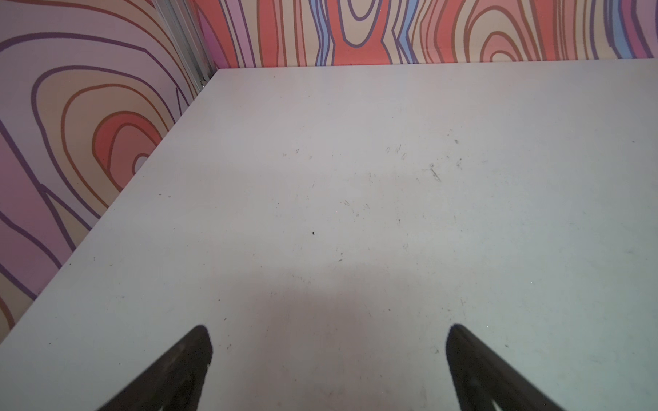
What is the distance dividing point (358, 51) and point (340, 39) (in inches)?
1.32

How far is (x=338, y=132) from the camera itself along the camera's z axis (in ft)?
0.900

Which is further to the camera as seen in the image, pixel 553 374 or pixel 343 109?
pixel 343 109

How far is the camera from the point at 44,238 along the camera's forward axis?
0.239 metres

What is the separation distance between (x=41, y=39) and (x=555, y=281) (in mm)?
472

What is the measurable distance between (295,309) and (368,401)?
64 mm

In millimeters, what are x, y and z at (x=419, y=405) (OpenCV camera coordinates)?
(48, 100, 132)

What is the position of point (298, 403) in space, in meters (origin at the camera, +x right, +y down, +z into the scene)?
(-0.017, 0.103, 0.137)

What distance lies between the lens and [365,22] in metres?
0.358

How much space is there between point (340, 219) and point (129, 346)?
0.166 meters

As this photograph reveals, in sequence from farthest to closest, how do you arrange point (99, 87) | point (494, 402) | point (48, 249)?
point (99, 87) > point (48, 249) > point (494, 402)

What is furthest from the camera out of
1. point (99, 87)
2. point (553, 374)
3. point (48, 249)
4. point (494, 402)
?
point (99, 87)

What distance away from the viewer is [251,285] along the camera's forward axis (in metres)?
0.178

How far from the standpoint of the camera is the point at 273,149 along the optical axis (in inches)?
10.49

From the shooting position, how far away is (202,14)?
0.378 m

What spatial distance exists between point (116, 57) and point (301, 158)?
0.879ft

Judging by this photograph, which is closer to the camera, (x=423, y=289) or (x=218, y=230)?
(x=423, y=289)

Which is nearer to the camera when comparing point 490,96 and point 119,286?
point 119,286

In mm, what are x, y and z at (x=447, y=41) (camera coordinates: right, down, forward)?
(175, -227, 360)

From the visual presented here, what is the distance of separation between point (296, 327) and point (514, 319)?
135mm

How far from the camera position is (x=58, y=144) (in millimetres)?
245

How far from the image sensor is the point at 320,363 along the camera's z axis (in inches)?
5.78

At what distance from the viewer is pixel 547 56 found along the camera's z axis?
1.164 ft
